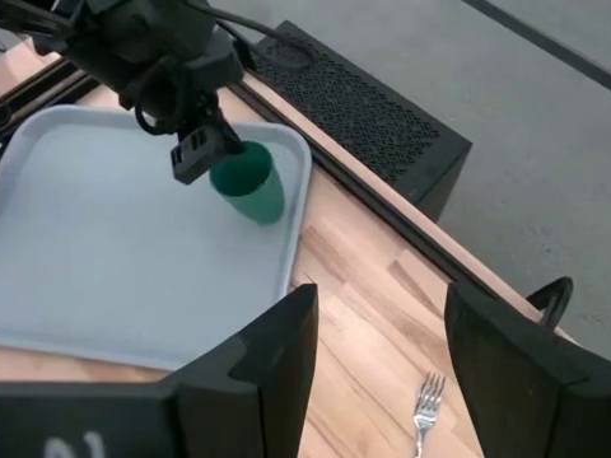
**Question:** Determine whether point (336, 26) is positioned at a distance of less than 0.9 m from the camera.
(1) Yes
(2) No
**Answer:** (2)

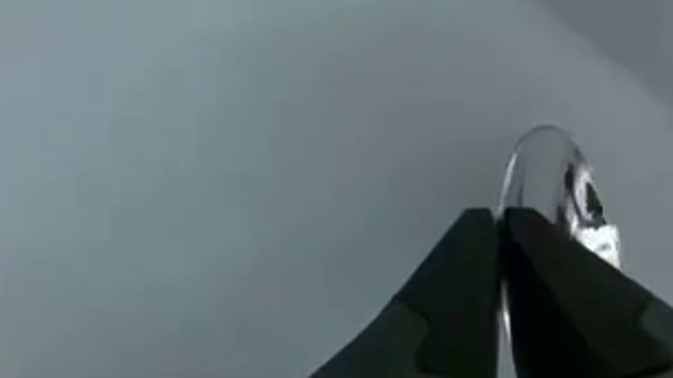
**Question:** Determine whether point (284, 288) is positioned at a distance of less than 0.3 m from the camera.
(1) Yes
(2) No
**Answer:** (1)

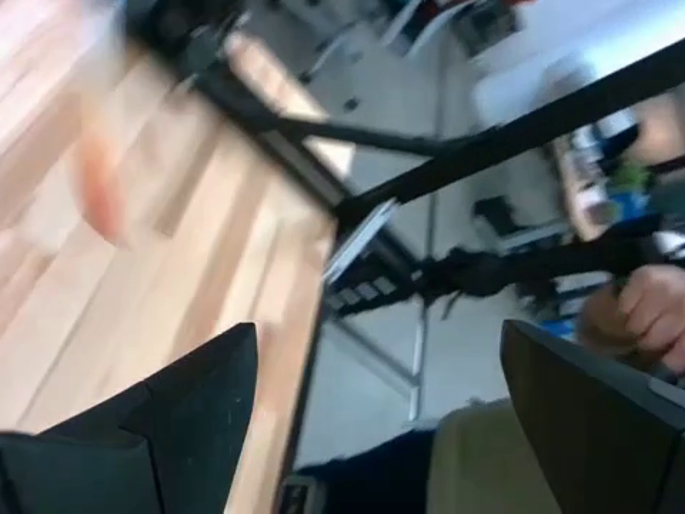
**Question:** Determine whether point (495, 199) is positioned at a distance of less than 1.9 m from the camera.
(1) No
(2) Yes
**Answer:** (1)

